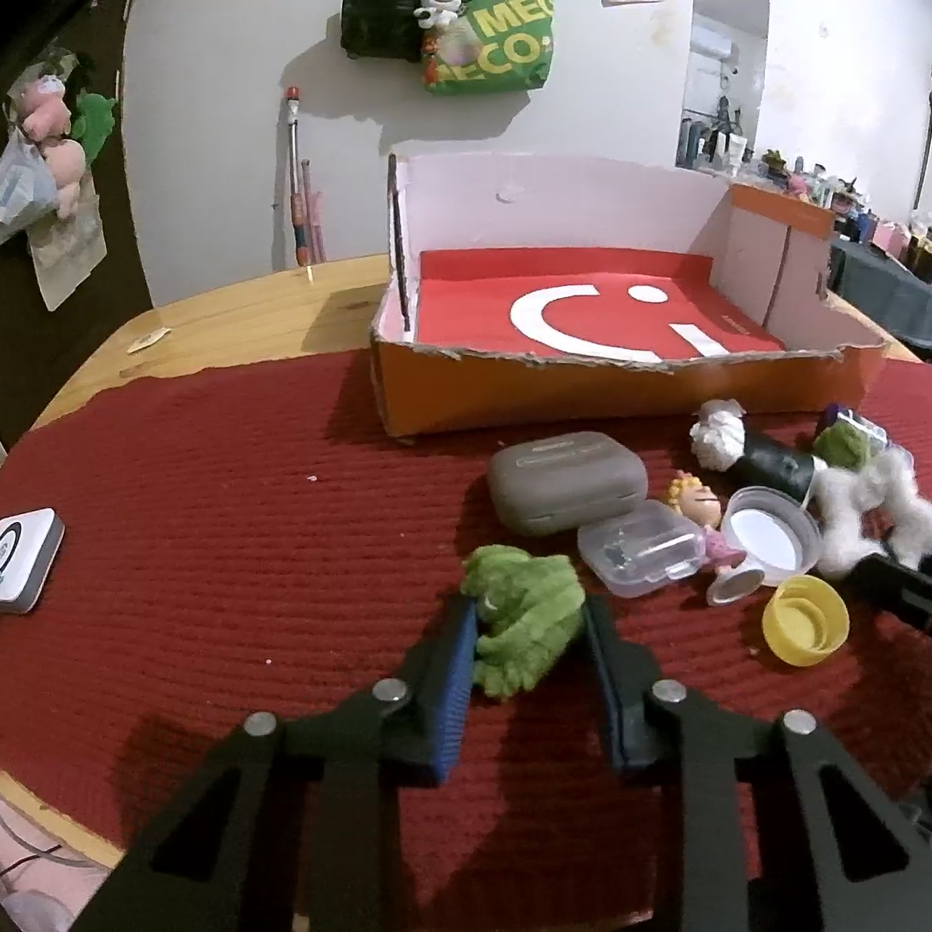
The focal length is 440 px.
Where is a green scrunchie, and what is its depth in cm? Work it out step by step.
Pixel: (520, 616)
Edges: (516, 548), (536, 686)
Span in pixels = √((536 − 516)² + (686 − 548)²) = 139 px
Actual span ≈ 3.8 cm
Depth = focal length × actual span / span in pixels = 440 × 3.8 / 139 = 12.0 cm
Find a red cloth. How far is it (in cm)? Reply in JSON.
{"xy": [240, 502], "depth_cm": 15.5}
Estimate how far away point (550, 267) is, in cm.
32.4
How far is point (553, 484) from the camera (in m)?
0.134
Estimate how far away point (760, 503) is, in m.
0.156
